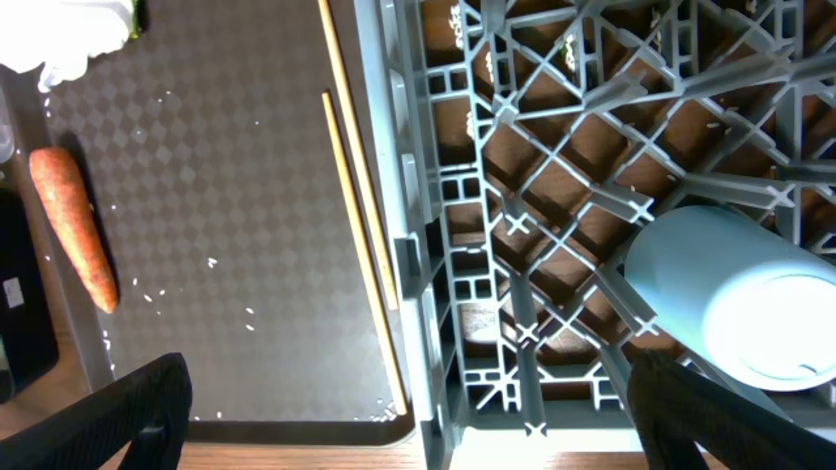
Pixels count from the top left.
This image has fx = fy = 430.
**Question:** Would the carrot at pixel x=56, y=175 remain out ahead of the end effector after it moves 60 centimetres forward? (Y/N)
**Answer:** N.

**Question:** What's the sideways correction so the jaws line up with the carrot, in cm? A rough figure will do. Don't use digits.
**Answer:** Twenty-seven centimetres left.

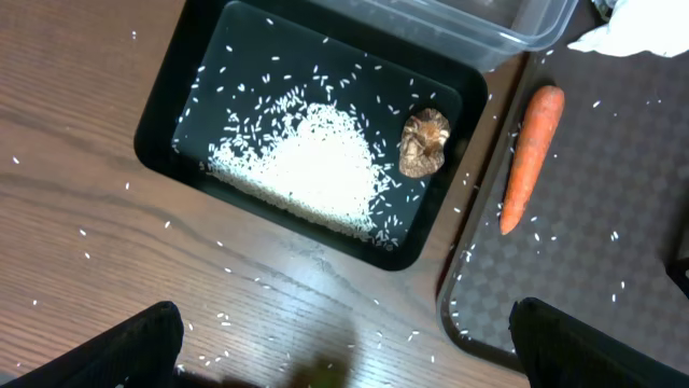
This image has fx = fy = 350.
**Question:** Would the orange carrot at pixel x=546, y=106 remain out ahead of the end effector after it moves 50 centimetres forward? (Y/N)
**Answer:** N.

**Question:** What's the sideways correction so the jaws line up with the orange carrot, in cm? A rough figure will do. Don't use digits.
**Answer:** Seventeen centimetres right.

